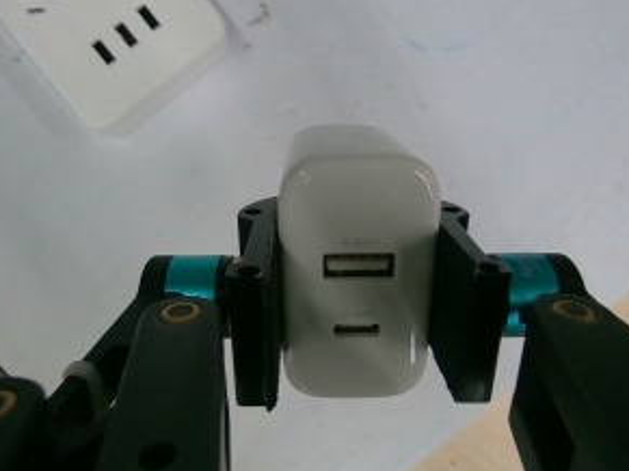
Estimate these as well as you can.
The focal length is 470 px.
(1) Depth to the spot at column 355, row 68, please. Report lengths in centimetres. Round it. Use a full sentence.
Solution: The distance between the lens and the spot at column 355, row 68 is 27cm.
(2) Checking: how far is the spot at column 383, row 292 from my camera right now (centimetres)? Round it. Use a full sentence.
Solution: In this image, the depth of the spot at column 383, row 292 is roughly 10cm.
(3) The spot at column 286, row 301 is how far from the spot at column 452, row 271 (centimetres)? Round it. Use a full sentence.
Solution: The distance of the spot at column 452, row 271 from the spot at column 286, row 301 is about 3cm.
